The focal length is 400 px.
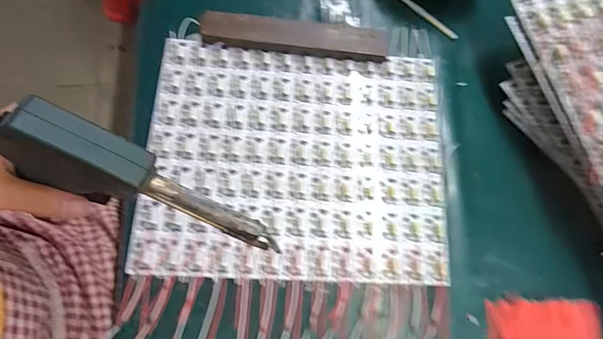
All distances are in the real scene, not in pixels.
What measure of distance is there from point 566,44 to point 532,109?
67 millimetres

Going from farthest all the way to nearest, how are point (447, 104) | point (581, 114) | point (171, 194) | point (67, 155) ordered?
point (447, 104)
point (581, 114)
point (171, 194)
point (67, 155)

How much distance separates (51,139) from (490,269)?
1.210ft

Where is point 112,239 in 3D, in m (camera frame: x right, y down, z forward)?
(-0.216, 0.080, 0.470)

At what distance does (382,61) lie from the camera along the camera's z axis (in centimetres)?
43.0

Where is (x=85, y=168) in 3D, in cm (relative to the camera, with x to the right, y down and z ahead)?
(-12.8, -0.1, 24.4)

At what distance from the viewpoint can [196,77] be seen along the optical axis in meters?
0.429

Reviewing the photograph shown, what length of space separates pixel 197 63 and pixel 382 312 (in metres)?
0.313

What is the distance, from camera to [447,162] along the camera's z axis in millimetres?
400

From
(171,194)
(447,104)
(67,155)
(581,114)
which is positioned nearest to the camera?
(67,155)

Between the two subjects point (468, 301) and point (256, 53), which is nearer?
point (468, 301)

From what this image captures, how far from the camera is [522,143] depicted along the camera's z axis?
1.389ft

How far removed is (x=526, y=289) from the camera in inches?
14.53

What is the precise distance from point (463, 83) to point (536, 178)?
128 mm

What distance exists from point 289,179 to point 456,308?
0.644ft

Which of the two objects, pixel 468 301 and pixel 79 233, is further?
pixel 79 233

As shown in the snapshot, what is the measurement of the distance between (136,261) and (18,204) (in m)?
0.120

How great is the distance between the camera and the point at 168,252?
1.224 feet

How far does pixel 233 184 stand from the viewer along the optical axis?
392 millimetres

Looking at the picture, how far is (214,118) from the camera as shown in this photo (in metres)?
0.412

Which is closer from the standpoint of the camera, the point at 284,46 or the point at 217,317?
the point at 217,317

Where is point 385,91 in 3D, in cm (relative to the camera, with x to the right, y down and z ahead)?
(9.0, -8.5, 42.6)

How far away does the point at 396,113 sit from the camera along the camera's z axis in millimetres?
419
